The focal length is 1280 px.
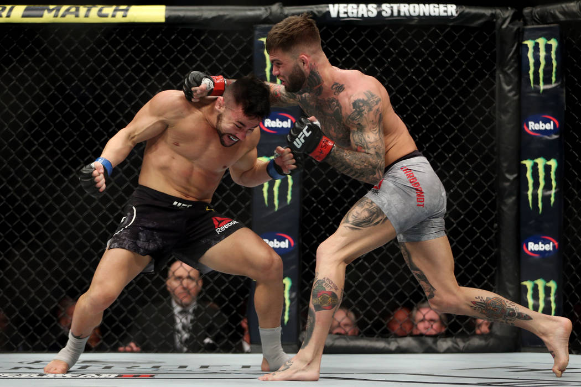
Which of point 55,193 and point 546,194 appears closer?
point 546,194

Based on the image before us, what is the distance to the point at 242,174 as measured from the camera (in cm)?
472

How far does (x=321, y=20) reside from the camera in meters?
5.99

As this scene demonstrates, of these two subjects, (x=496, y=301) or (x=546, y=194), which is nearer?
(x=496, y=301)

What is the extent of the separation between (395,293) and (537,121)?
3.66ft

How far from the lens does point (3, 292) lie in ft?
22.5

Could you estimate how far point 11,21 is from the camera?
5.92m

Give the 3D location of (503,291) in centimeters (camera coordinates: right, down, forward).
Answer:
(99, 45, 593)

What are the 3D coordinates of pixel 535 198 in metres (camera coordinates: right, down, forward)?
(1.12, 0.02, 5.86)

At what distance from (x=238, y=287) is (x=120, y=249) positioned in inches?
94.0

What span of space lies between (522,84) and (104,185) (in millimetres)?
2696

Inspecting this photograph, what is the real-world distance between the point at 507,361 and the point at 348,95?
1623 millimetres

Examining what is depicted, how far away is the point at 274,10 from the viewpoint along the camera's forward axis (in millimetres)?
5977

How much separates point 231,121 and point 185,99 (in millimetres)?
272

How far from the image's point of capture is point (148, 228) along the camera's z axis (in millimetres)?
4309

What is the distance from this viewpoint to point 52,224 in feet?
23.4

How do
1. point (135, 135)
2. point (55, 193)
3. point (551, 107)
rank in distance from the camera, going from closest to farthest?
point (135, 135)
point (551, 107)
point (55, 193)

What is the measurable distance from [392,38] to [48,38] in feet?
6.37

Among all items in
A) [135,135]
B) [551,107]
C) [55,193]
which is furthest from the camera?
[55,193]

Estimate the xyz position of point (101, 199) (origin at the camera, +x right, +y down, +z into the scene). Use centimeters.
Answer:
(-105, 4, 713)

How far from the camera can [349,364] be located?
196 inches

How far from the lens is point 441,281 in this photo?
4277mm

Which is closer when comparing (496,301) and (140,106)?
(496,301)
